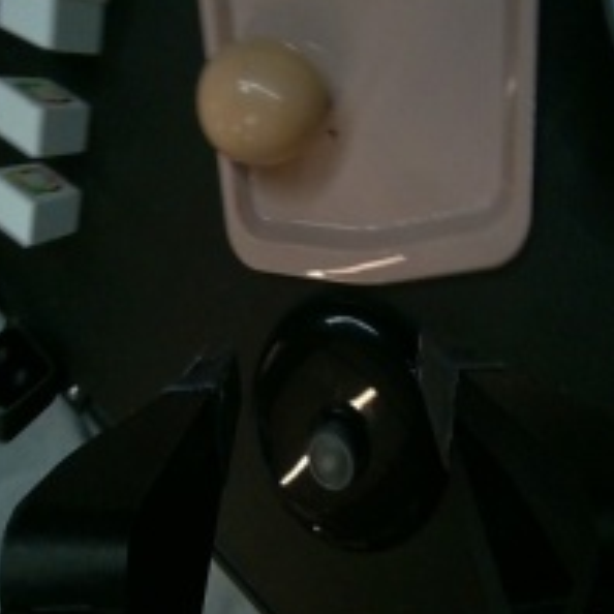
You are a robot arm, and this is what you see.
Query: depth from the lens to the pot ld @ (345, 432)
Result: The estimated depth of the pot ld @ (345, 432) from the camera is 10 in.
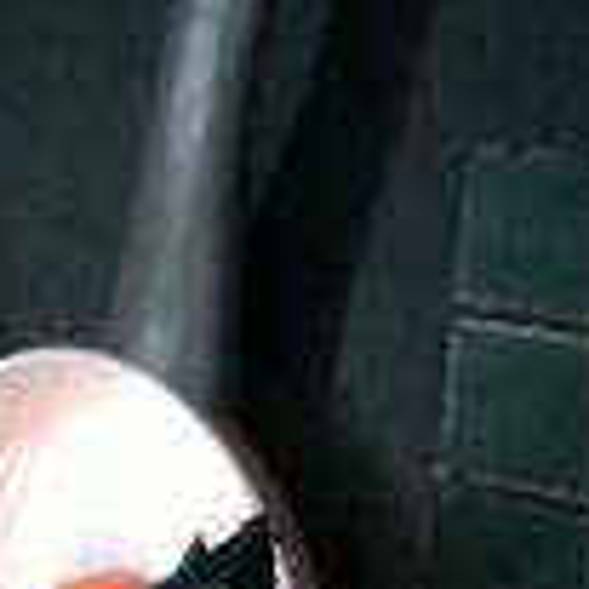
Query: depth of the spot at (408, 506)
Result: The estimated depth of the spot at (408, 506) from the camera is 8 in.
